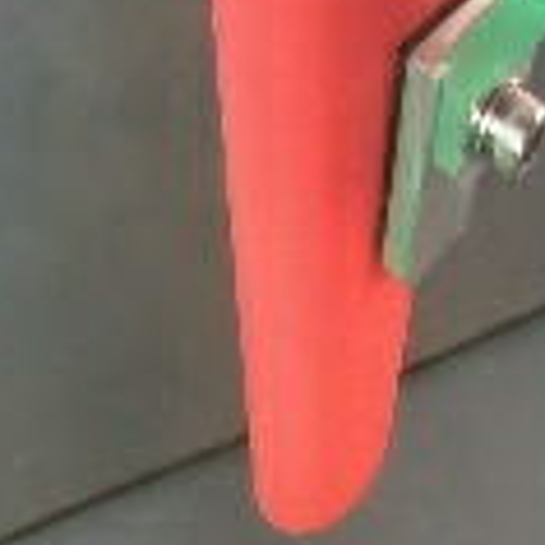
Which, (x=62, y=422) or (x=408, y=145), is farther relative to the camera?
(x=62, y=422)

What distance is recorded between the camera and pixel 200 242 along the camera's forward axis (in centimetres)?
32.4

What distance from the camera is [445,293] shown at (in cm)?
36.5

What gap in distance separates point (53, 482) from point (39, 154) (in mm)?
105

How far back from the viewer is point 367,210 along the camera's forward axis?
0.141m

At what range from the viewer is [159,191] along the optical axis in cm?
31.6

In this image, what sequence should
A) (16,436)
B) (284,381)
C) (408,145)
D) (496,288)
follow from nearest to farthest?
1. (408,145)
2. (284,381)
3. (16,436)
4. (496,288)

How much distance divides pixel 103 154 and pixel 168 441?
0.099 m

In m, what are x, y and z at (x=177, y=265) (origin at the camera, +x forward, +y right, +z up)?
(0.322, -0.042, 0.002)

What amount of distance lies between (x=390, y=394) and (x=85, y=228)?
0.524 ft

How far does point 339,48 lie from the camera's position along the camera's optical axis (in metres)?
0.117

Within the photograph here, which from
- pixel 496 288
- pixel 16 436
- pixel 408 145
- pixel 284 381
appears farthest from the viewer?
pixel 496 288

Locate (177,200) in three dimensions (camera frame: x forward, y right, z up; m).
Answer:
(0.319, -0.041, 0.023)

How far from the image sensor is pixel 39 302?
1.001ft

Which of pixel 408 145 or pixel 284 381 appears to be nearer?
pixel 408 145

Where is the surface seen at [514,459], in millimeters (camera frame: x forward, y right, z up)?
(345, 118, -68)

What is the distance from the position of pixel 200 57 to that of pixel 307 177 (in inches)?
7.69

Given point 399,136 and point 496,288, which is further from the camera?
point 496,288

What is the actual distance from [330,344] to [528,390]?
0.779 ft

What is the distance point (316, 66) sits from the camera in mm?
119

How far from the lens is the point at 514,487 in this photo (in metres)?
0.338

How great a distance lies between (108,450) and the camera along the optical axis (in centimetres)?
31.9

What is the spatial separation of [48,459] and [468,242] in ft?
0.708
